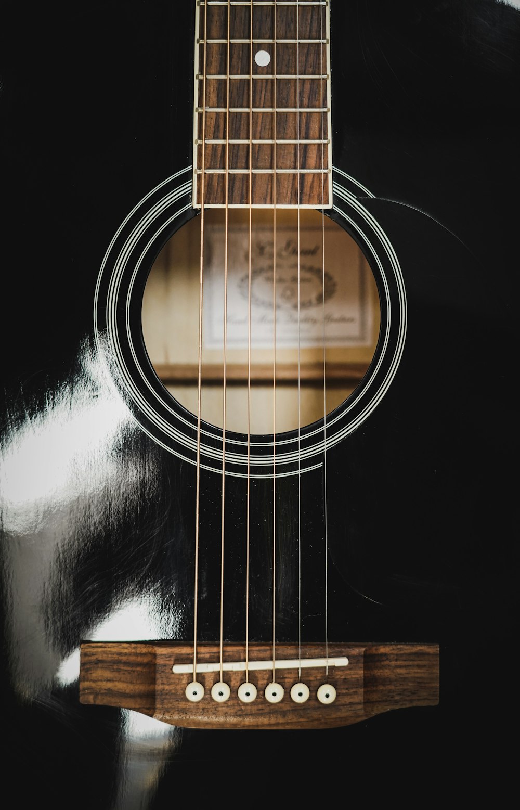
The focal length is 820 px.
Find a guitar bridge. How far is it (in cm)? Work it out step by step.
Position in the image: (261, 697)
Opposite edges: (79, 680), (437, 683)
Apparent size = sqrt((437 - 79)**2 + (683 - 680)**2) = 358 px
True size ~ 14.2 cm
Depth = focal length * true size / apparent size = 820 * 14.2 / 358 = 32.5 cm
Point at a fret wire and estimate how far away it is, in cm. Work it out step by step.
Position in the image: (265, 110)
Opposite edges: (196, 110), (327, 108)
Apparent size = sqrt((327 - 196)**2 + (110 - 108)**2) = 131 px
True size ~ 5.7 cm
Depth = focal length * true size / apparent size = 820 * 5.7 / 131 = 35.7 cm
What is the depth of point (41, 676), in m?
0.337
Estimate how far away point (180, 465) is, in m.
0.342
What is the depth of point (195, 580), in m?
0.336
